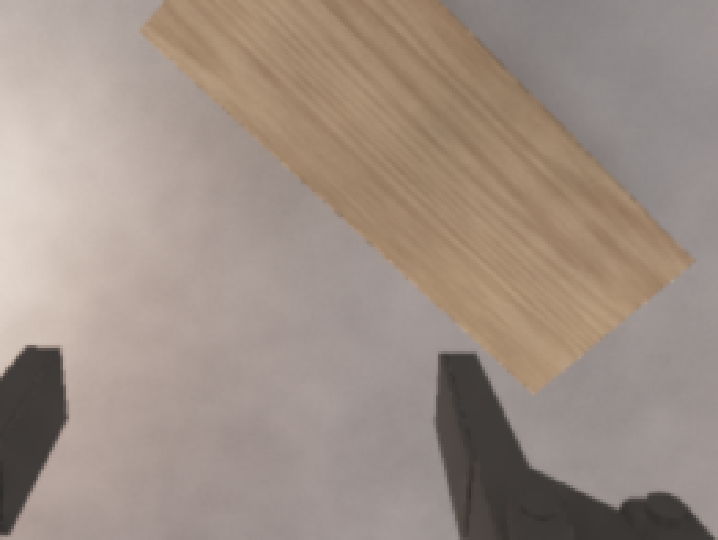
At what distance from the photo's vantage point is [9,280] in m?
0.212

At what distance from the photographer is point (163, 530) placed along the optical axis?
0.246 metres

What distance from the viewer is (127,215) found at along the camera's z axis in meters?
0.205

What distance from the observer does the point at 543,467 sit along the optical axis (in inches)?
9.38

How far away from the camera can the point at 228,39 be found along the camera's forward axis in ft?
0.492

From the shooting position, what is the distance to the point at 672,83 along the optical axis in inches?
7.60

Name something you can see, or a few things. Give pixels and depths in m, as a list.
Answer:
- block (412, 130): 0.158 m
